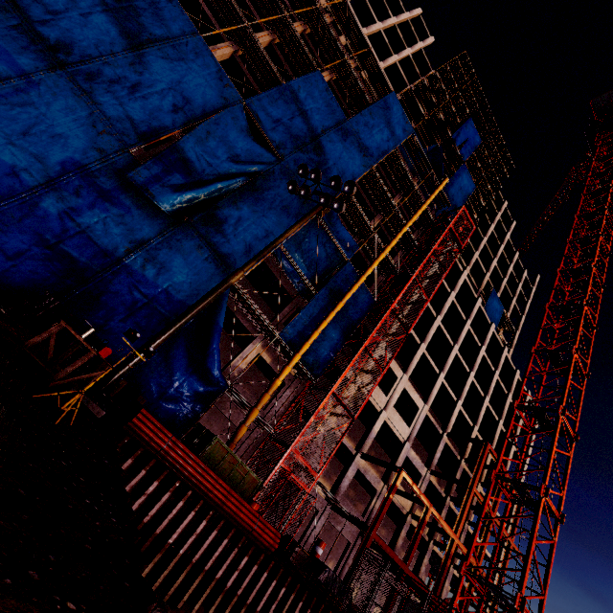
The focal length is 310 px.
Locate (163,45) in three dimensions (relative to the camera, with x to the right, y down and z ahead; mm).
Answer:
(-7628, -13904, 16328)

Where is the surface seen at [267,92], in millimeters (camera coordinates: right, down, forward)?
(-2515, -13881, 19875)

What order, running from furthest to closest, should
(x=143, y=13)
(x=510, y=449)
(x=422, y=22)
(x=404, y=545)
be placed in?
(x=422, y=22) > (x=510, y=449) > (x=404, y=545) > (x=143, y=13)

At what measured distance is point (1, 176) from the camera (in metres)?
12.1

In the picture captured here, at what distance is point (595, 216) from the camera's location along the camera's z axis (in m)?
31.0

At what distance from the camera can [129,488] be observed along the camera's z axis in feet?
27.0

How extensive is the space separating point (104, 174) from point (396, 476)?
23575 millimetres

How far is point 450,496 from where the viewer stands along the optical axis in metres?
28.6

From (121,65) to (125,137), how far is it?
3.68 metres

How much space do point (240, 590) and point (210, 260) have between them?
13.6 metres

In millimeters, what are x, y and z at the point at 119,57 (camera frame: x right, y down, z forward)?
(-9178, -12183, 15023)

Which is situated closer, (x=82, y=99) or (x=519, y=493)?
(x=82, y=99)

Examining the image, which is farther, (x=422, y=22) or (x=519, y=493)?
(x=422, y=22)

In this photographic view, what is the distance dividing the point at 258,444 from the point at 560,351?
21198mm

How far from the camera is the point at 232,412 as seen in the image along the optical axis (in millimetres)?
18094

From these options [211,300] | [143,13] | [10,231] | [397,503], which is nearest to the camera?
[211,300]

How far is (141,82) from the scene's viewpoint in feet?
50.8

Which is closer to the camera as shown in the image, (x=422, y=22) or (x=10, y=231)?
(x=10, y=231)

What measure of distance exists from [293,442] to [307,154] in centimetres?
1853

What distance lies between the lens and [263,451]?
17984 millimetres

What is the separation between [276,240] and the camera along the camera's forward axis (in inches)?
461

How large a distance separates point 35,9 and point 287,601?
25681mm

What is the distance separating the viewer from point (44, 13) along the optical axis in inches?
531
